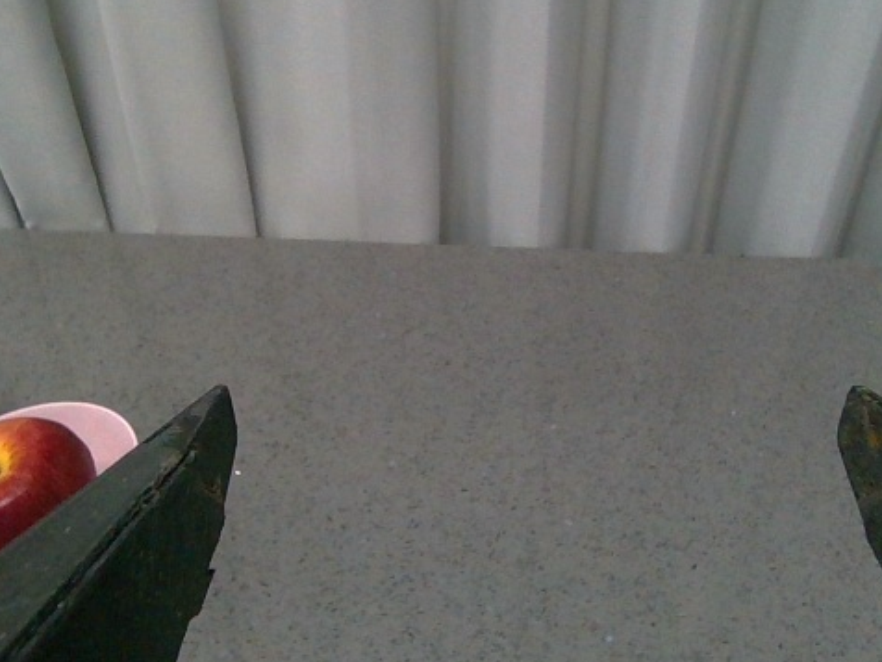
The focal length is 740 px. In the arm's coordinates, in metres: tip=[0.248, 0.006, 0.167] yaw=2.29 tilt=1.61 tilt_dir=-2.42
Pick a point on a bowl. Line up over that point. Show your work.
Bowl: at (100, 429)
Going straight down, the gripper lands: below the image
Offset right in the image ~ -0.229 m
Offset up in the image ~ 0.255 m
Image right, in the arm's axes = (cos(yaw), sin(yaw)) = (cos(2.29), sin(2.29)) = (-0.659, 0.752)
Image up, in the arm's axes = (-sin(yaw), cos(yaw)) = (-0.752, -0.659)
Move = offset right * image right + offset up * image up = -0.229 * (-0.659, 0.752) + 0.255 * (-0.752, -0.659) = (-0.041, -0.340) m
New position = tip + move = (0.248, 0.006) + (-0.041, -0.340) = (0.207, -0.334) m
Distance to move = sqrt((-0.041)**2 + (-0.340)**2) = 0.342 m
Lined up before moving (within 0.02 m)? 0.342 >= 0.02, so no
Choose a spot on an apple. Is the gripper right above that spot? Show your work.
Apple: at (13, 470)
Going straight down, the gripper lands: below the image
Offset right in the image ~ -0.229 m
Offset up in the image ~ 0.182 m
Image right, in the arm's axes = (cos(yaw), sin(yaw)) = (cos(2.29), sin(2.29)) = (-0.659, 0.752)
Image up, in the arm's axes = (-sin(yaw), cos(yaw)) = (-0.752, -0.659)
Move = offset right * image right + offset up * image up = -0.229 * (-0.659, 0.752) + 0.182 * (-0.752, -0.659) = (0.014, -0.292) m
New position = tip + move = (0.248, 0.006) + (0.014, -0.292) = (0.262, -0.286) m
Distance to move = sqrt(0.014**2 + (-0.292)**2) = 0.292 m
Lined up (within 0.02 m)? 0.292 >= 0.02, so no
